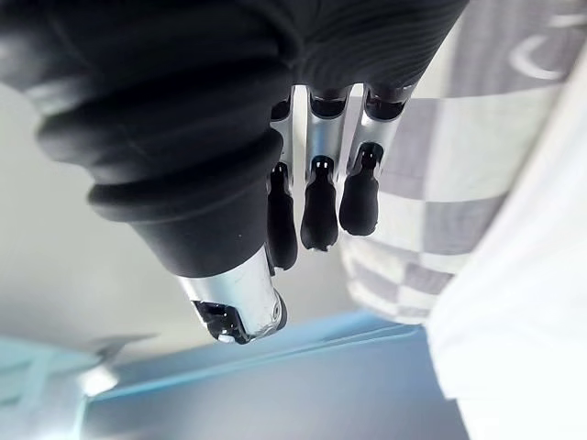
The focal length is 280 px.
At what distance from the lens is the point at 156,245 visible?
7.5cm

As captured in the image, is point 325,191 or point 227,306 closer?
point 227,306

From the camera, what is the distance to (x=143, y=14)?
0.142 ft

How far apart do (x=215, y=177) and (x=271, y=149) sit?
0.017 m

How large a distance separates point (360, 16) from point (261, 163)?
0.040m

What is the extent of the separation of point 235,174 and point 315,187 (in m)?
0.077

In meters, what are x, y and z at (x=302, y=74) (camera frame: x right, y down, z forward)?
(0.004, -0.044, 0.078)

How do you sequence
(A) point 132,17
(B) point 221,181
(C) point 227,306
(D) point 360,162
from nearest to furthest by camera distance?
(A) point 132,17 < (B) point 221,181 < (C) point 227,306 < (D) point 360,162

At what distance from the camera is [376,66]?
0.081 meters

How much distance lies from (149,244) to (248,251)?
2.7cm

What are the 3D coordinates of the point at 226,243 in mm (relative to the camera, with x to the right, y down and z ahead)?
(-17, 3, 78)

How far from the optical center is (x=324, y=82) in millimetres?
85

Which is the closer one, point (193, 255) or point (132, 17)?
point (132, 17)

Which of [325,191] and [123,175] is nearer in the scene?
[123,175]

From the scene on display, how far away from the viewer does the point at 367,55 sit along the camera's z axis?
7.6 cm

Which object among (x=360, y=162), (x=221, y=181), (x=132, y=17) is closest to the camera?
(x=132, y=17)

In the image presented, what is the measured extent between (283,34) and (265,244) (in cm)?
5.6

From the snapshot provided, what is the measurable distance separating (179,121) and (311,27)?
0.127 ft

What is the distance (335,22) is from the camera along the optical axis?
6.4cm

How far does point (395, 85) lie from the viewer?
9.4 cm

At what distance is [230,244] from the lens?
3.09 inches

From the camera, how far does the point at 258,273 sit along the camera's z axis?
3.66 inches

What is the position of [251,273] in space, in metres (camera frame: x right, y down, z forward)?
(-0.012, 0.014, 0.090)
